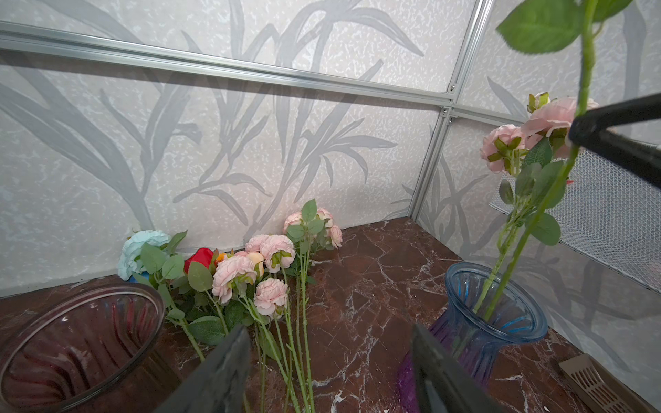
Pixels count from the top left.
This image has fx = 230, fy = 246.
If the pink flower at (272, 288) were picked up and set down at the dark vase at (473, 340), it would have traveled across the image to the right.
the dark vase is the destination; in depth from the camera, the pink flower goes closer
